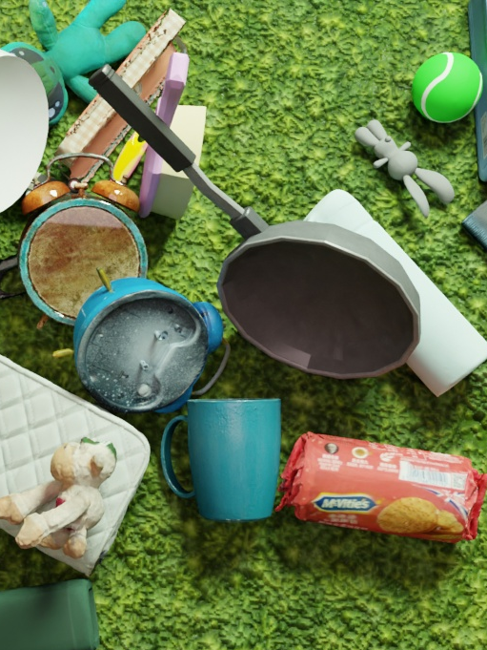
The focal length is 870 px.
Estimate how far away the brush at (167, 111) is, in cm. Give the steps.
Edges: (182, 52), (146, 217)
True span across the view: about 14.6 cm
Span in the image = sqrt((182 - 146)^2 + (217 - 52)^2) = 169 px
Depth = focal length * true span / span in the image = 870 * 14.6 / 169 = 75.2 cm
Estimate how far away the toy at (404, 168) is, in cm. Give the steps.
Edges: (364, 126), (445, 204)
True span across the view: about 10.9 cm
Span in the image = sqrt((445 - 364)^2 + (204 - 126)^2) = 112 px
Depth = focal length * true span / span in the image = 870 * 10.9 / 112 = 84.7 cm
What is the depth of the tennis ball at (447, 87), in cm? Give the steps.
Edges: (411, 85), (482, 85)
True span across the view: about 6.9 cm
Span in the image = 482 - 411 = 71 px
Depth = focal length * true span / span in the image = 870 * 6.9 / 71 = 84.5 cm
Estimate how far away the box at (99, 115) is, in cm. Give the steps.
Edges: (184, 19), (68, 167)
True span across the view: about 18.3 cm
Span in the image = sqrt((184 - 68)^2 + (167 - 19)^2) = 188 px
Depth = focal length * true span / span in the image = 870 * 18.3 / 188 = 84.7 cm
